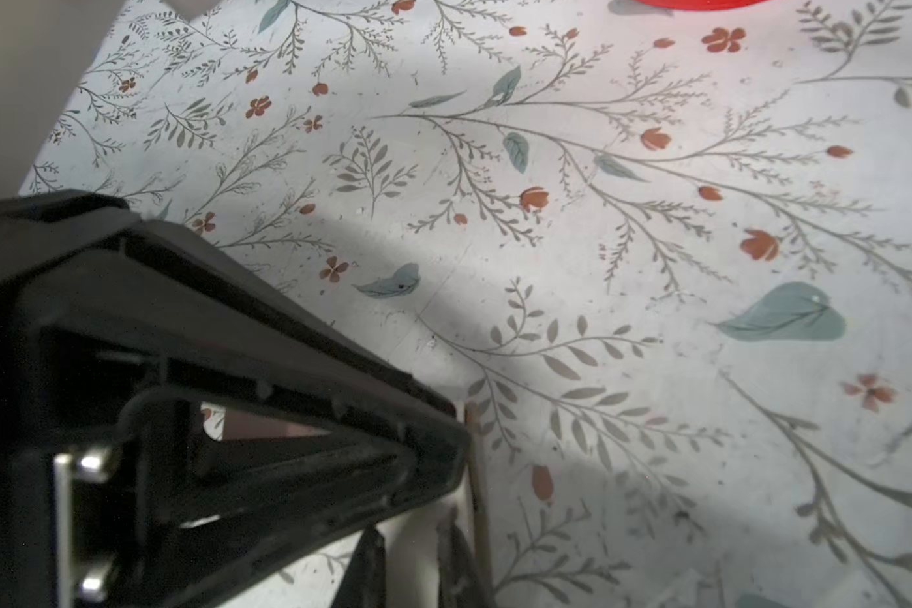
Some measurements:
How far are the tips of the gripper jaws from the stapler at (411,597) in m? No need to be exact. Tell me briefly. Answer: The fingertips are 0.04 m from the stapler at (411,597).
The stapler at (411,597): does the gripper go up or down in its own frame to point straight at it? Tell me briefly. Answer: Shift down.
